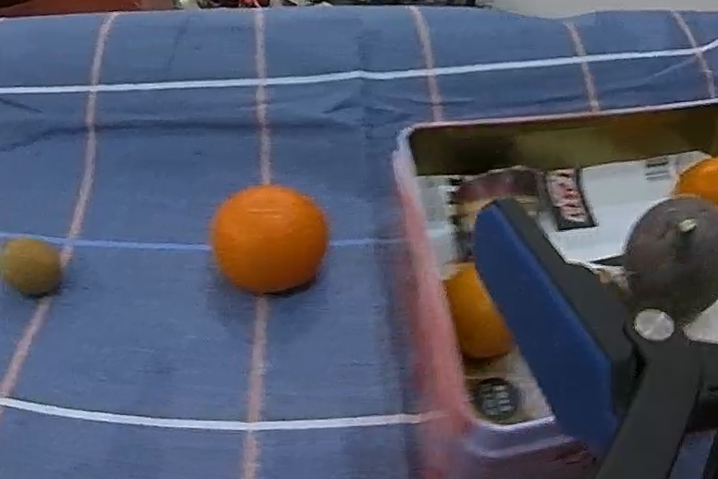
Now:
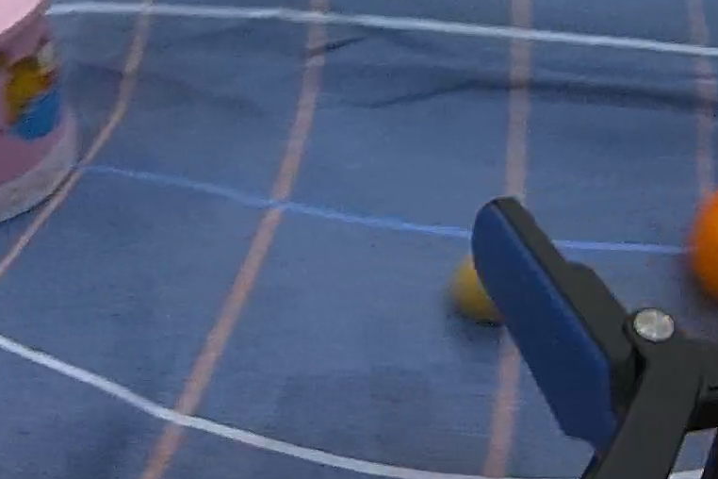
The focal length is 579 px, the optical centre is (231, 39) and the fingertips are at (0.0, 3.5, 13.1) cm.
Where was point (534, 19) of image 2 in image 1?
[102, 76]
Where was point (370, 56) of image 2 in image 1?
out of view
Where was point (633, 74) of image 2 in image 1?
[193, 108]
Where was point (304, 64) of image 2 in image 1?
out of view
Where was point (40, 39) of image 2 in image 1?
out of view
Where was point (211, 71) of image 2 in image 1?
out of view
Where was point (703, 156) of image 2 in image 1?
[263, 169]
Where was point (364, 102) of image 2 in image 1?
out of view
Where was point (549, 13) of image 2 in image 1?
[120, 70]
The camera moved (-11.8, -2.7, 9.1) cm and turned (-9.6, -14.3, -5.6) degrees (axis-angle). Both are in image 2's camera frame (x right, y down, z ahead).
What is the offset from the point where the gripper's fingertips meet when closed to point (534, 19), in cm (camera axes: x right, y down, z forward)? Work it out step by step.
Match in image 1: (102, 76)
Lens distortion: too large to triangulate
Depth ~ 22.4 cm
Right of the camera ~ 13.0 cm
Down from the camera ~ -0.9 cm
From the fingertips = (right, down, depth) - fingertips = (13.0, -0.9, 22.4) - (0.0, 3.5, 13.1) = (13.0, -4.4, 9.3) cm
Between the fingers? no
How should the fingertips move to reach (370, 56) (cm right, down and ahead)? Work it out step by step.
Match in image 1: out of view, so can't triangulate
Depth ~ 24.4 cm
Right of the camera = (x - centre x) * depth / focal length = (370 - 231) * 24.4 / 579 = 5.9 cm
Down from the camera = (y - centre y) * depth / focal length = (56 - 39) * 24.4 / 579 = 0.7 cm
From the fingertips = (right, down, depth) - fingertips = (5.9, 0.7, 24.4) - (0.0, 3.5, 13.1) = (5.9, -2.8, 11.3) cm
Between the fingers? no
